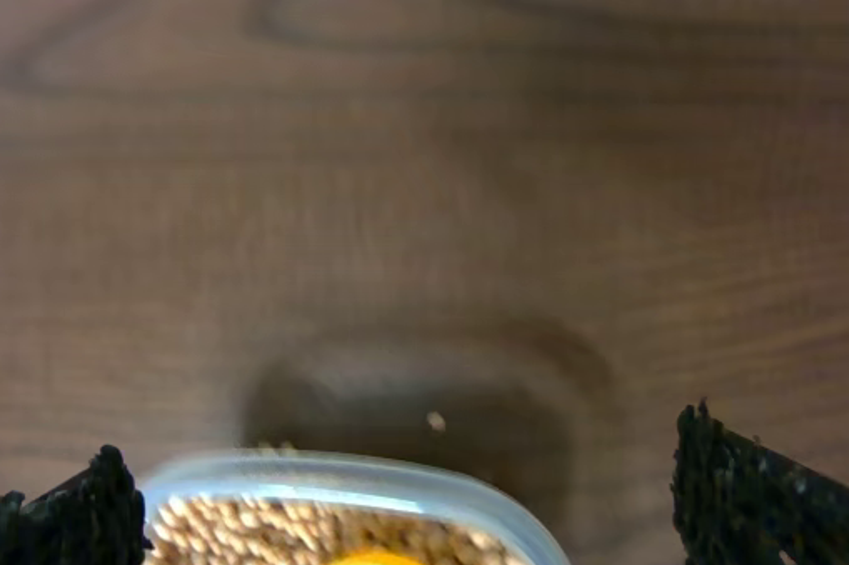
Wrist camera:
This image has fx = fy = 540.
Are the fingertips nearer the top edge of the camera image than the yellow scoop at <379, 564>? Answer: yes
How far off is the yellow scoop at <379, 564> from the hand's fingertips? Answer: 10.3 cm
